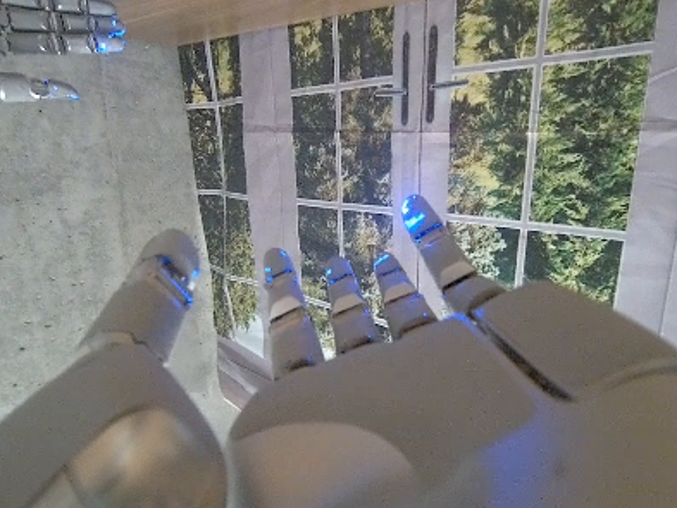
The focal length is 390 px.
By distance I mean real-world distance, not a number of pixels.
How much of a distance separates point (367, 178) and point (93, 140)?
593 millimetres

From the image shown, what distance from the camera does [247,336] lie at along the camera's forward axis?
3.324 ft

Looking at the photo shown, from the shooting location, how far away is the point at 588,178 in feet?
1.56

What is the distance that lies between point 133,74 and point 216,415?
912 millimetres

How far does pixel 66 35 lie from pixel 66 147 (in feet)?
1.66

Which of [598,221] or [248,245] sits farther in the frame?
[248,245]

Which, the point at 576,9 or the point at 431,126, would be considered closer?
the point at 576,9

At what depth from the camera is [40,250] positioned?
0.78 meters

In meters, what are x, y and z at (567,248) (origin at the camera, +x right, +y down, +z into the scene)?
(0.304, -0.006, 0.503)

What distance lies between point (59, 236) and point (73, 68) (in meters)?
0.31

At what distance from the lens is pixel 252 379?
103.8 cm

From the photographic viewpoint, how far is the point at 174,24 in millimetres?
723

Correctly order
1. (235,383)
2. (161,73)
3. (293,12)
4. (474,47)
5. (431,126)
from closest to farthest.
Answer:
(474,47), (431,126), (293,12), (161,73), (235,383)

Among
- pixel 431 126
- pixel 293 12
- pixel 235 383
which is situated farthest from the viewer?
pixel 235 383

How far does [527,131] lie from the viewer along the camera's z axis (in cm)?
50.7

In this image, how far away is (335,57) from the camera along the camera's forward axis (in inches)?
26.37

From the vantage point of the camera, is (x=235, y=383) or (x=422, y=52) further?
(x=235, y=383)

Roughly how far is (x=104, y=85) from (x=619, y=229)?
3.140 ft

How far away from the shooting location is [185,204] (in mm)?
1008

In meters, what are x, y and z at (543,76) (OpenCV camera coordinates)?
(0.262, -0.208, 0.484)

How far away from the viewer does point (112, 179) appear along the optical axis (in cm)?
86.2

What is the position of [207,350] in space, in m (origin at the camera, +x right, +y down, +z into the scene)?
(-0.386, 0.262, 1.153)

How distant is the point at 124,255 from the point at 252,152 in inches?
14.93
